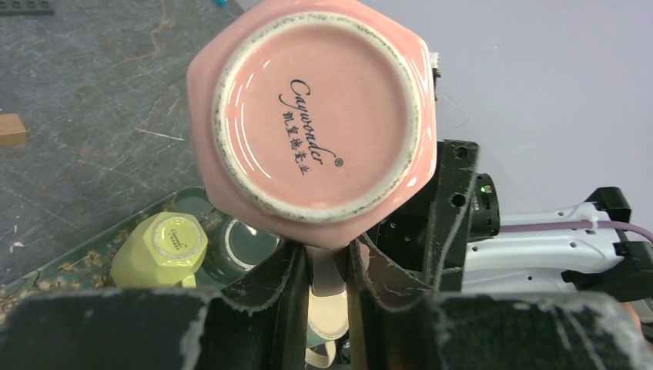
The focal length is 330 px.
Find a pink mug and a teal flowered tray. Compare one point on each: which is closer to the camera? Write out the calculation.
Pink mug: pixel (311, 95), depth ≈ 7.7 cm
Teal flowered tray: pixel (78, 271), depth ≈ 36.1 cm
Compare the depths: 7.7 < 36.1
Answer: pink mug
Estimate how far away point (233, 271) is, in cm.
39.5
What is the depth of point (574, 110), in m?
0.584
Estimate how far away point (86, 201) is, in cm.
39.9
